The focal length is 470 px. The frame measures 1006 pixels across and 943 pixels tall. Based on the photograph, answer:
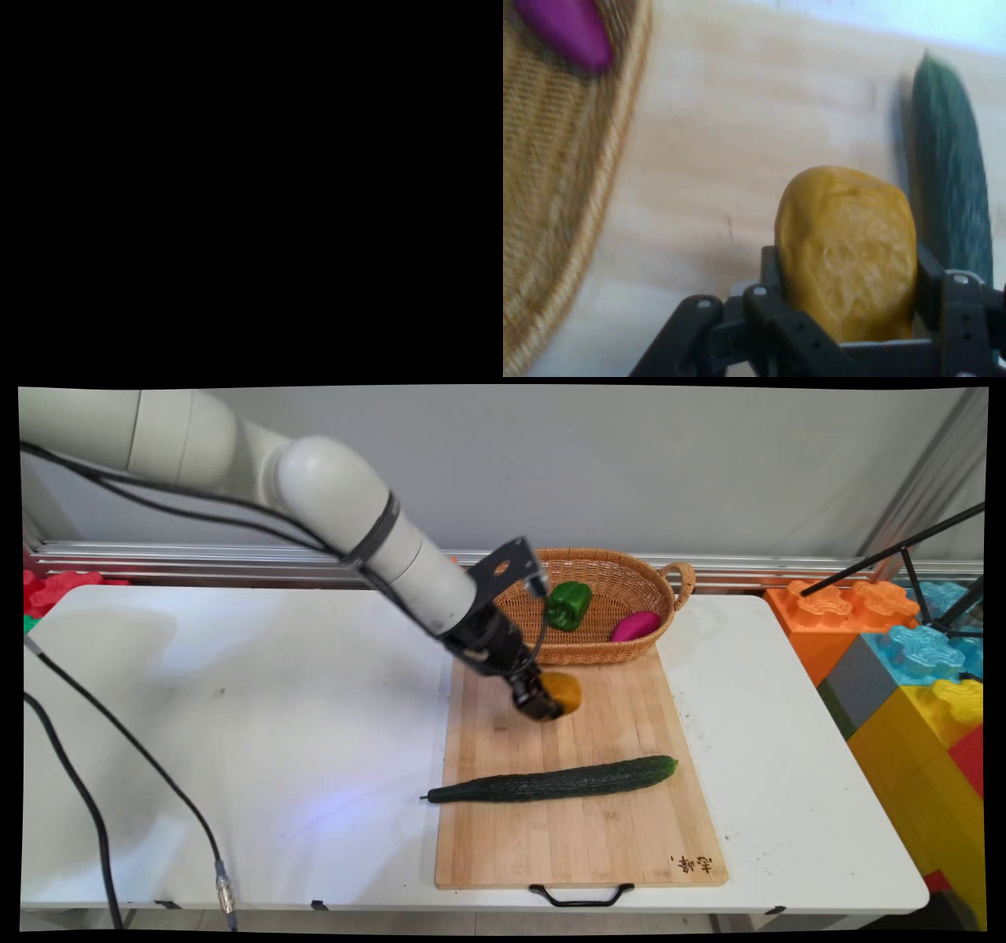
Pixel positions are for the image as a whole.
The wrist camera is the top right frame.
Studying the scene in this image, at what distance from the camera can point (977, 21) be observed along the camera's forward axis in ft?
1.21

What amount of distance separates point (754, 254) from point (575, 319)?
111mm

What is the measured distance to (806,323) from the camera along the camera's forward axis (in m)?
0.11

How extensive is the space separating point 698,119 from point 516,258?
0.14m

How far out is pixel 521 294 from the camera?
0.28m

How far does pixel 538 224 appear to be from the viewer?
0.952 ft

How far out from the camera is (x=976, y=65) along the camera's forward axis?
35.6 centimetres

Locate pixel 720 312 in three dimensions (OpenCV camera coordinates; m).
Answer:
(-0.010, 0.035, 0.132)

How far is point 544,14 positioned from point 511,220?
12.9cm

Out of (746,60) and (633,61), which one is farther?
(746,60)

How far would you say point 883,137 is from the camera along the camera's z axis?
1.086 ft

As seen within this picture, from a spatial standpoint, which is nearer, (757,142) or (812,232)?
(812,232)

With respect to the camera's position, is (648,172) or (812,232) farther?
(648,172)

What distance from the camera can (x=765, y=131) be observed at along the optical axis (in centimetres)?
32.6

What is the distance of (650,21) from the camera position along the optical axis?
0.27 m

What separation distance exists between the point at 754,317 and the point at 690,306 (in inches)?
0.70

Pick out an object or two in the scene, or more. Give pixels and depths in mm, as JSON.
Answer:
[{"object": "lumpy yellow-orange potato", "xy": [846, 251], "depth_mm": 150}]

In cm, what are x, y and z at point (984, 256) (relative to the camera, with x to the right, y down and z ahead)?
(12.9, 3.9, 26.9)
